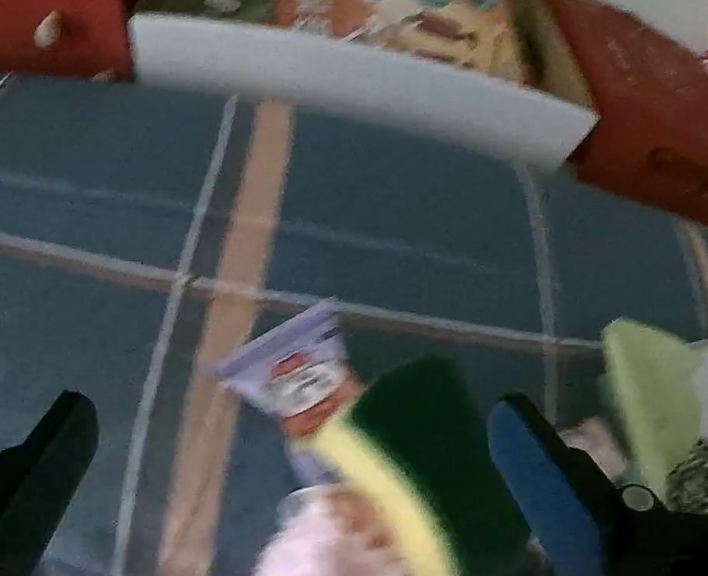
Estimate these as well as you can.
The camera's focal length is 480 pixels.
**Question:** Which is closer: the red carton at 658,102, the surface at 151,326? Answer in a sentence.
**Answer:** Looking at the red carton at 658,102 and the surface at 151,326, the camera sits closer to the surface at 151,326.

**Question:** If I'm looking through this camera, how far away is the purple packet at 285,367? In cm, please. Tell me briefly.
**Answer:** The depth of the purple packet at 285,367 is 21.4 cm.

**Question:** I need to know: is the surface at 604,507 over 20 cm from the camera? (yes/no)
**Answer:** no

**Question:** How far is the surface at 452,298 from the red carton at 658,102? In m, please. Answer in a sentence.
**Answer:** As the crow flies, the surface at 452,298 to the red carton at 658,102 is 0.370 m.

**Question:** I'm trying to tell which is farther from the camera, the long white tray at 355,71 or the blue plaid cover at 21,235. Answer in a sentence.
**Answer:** Of the long white tray at 355,71 and the blue plaid cover at 21,235, the more distant from the viewpoint is the long white tray.

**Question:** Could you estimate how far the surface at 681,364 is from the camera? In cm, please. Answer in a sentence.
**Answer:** The surface at 681,364 appears at a camera distance of 29.4 cm.

